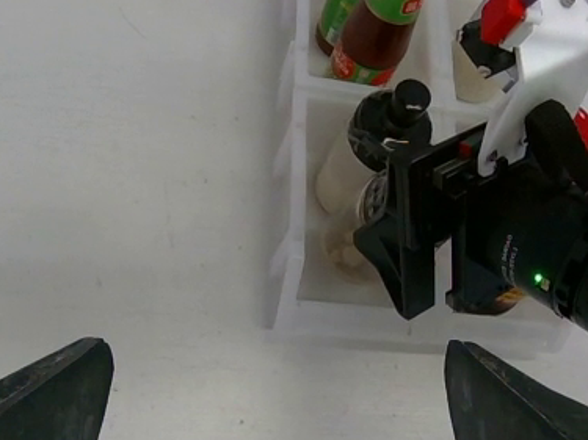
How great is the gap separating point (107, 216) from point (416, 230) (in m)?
0.274

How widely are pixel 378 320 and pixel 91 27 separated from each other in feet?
1.146

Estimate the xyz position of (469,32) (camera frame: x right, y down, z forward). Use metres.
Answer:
(0.075, -0.080, 0.271)

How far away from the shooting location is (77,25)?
54.4 cm

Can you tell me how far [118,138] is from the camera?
1.681 ft

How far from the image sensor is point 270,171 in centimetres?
53.3

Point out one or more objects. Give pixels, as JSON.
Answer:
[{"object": "white divided tray", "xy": [283, 240]}]

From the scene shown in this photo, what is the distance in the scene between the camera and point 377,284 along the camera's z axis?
510mm

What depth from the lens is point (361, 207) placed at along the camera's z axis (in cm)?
43.1

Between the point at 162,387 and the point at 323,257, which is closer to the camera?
the point at 162,387

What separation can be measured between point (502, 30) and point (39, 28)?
417 millimetres

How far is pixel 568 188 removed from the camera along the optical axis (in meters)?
0.274

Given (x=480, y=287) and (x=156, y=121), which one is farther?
(x=156, y=121)

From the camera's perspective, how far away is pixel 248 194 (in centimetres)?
51.9

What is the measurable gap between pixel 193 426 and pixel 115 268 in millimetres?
134

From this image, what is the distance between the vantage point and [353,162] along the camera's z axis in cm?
44.0

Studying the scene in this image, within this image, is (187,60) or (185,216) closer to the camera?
(185,216)

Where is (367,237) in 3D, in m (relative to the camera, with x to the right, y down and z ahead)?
(0.045, 0.011, 0.378)
